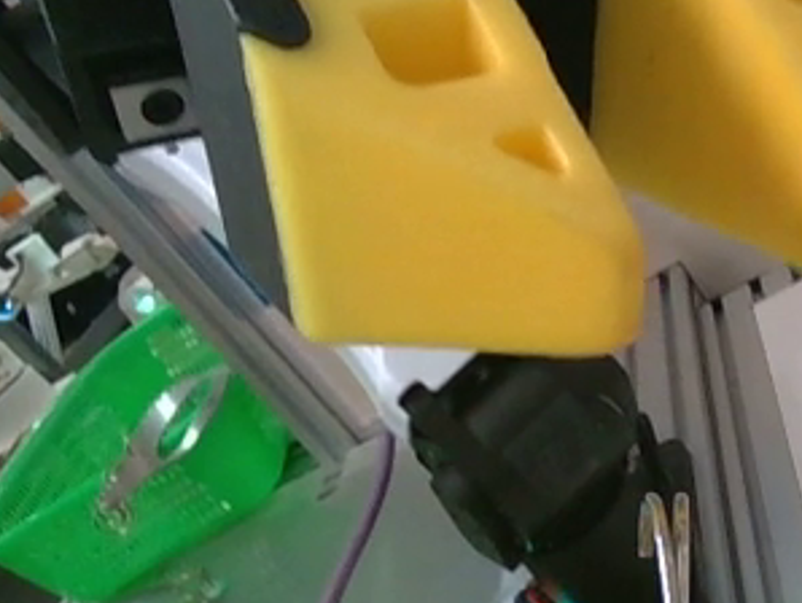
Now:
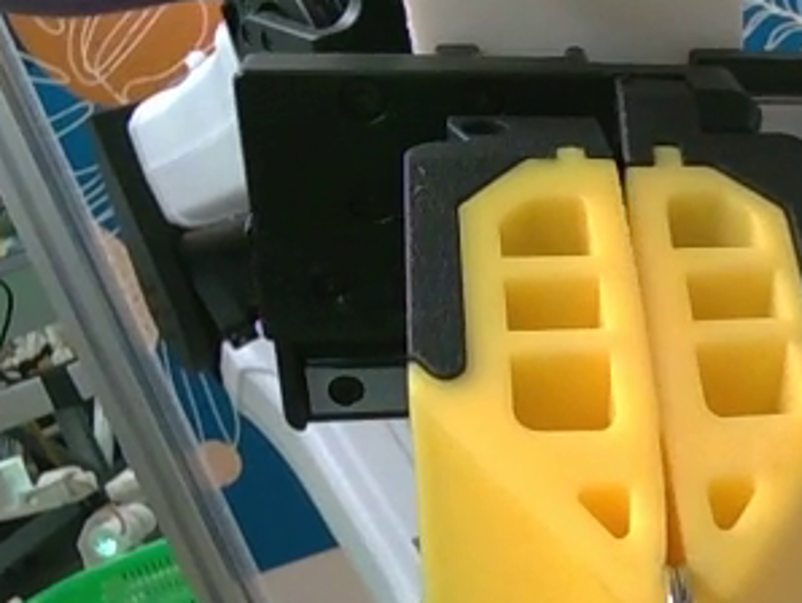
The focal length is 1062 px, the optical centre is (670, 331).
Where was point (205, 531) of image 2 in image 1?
[197, 277]
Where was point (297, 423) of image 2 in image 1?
moved
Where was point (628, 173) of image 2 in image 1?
moved
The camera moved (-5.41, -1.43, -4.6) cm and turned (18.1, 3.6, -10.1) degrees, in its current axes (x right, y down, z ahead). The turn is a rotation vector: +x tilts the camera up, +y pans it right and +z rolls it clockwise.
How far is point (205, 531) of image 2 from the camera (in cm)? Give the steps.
Match in image 1: (197, 277)
Lens distortion: small
Without the rotation = (197, 277) rotated by (-18.1, -3.6, 10.1) degrees = (90, 526)
Disparity in x = 90 − 205 = -115 px
Pixels from centre = 90 − 670 = -580 px
Depth = (focal length × move right − pixels from centre × move ahead) ÷ disparity = (1062 × (-5.41) − (-580) × (-4.6)) ÷ (-115) = (-5745.42 − 2668) ÷ (-115) = -8413.42 ÷ (-115) = 73.2 cm
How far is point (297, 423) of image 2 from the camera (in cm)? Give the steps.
Match in image 1: it moved, so can't triangulate
Estimated depth ≈ 17.3 cm
